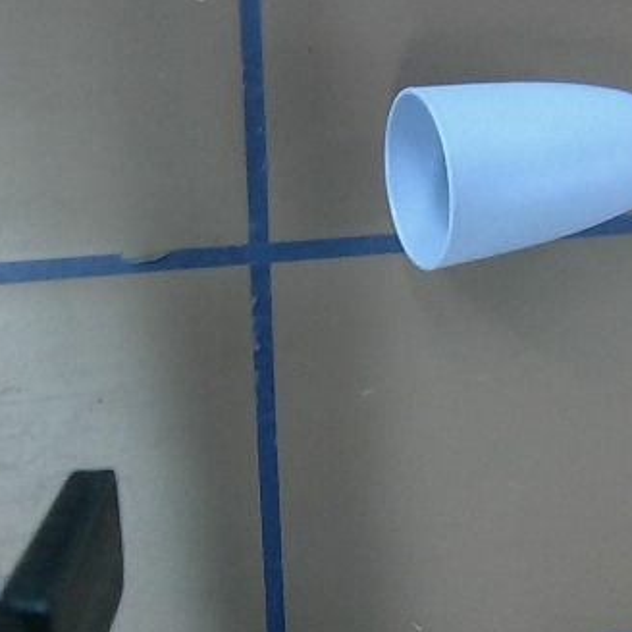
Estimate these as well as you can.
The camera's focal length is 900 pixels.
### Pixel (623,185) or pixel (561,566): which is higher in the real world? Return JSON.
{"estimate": "pixel (623,185)"}

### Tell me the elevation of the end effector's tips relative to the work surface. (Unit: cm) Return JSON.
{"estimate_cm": 27.3}

